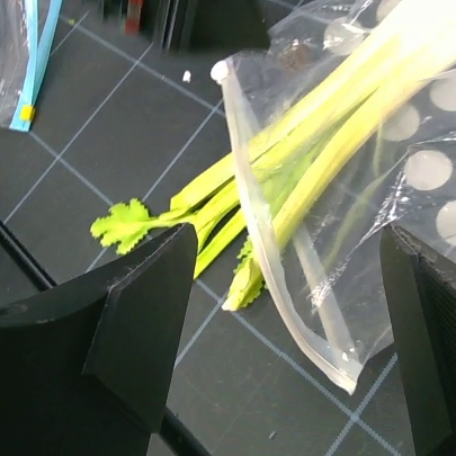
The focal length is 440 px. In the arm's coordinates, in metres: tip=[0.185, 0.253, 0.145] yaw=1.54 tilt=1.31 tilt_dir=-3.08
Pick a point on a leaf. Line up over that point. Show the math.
Leaf: at (124, 228)
Going straight down, the gripper lands at: (356, 301)
Gap right in the picture ≈ -0.173 m
Gap up in the picture ≈ 0.060 m
Picture right, in the arm's axes = (cos(yaw), sin(yaw)) = (cos(1.54), sin(1.54)) = (0.031, 1.000)
Picture up, in the arm's axes = (-sin(yaw), cos(yaw)) = (-1.000, 0.031)
Move = gap right × picture right + gap up × picture up = -0.173 × (0.031, 1.000) + 0.060 × (-1.000, 0.031) = (-0.065, -0.171) m
Target = tip + move = (0.185, 0.253) + (-0.065, -0.171) = (0.120, 0.082) m
Distance to move = √((-0.065)² + (-0.171)²) = 0.183 m
Already lined up (within 0.02 m)? 0.183 ≥ 0.02, so no
